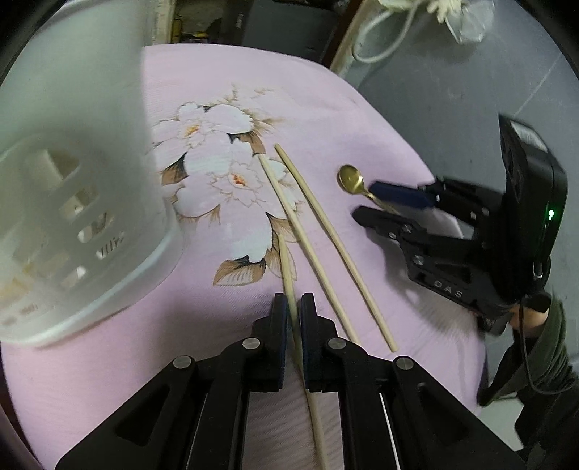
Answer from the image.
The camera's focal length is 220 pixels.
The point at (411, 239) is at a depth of 13.5 cm.
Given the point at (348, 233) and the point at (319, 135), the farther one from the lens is the point at (319, 135).
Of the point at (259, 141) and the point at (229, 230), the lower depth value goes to the point at (229, 230).
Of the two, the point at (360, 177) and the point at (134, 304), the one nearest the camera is the point at (134, 304).
